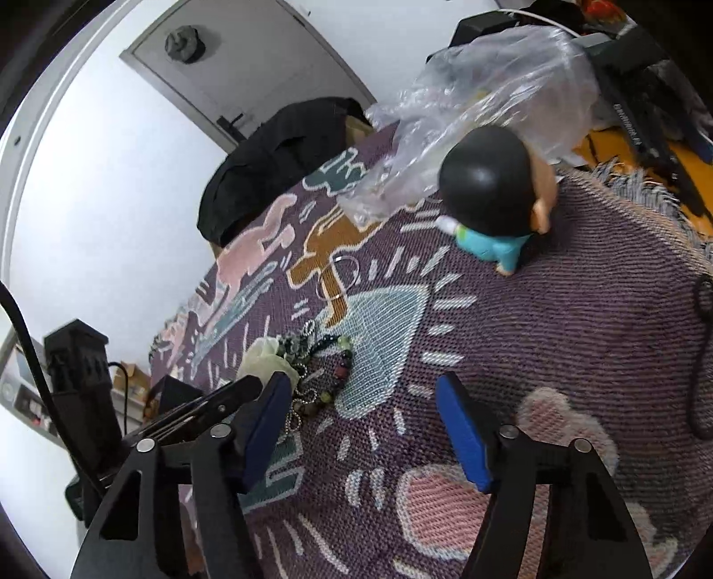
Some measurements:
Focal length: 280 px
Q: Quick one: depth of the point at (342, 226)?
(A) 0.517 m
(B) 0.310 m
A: B
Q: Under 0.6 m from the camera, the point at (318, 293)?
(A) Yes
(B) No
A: A
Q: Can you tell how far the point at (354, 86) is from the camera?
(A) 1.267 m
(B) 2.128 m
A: A
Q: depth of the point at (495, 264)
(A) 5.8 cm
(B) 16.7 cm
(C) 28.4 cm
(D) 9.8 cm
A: B
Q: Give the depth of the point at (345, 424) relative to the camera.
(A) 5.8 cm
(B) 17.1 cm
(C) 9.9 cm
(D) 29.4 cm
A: B
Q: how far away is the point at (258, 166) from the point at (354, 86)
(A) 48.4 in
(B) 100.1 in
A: A
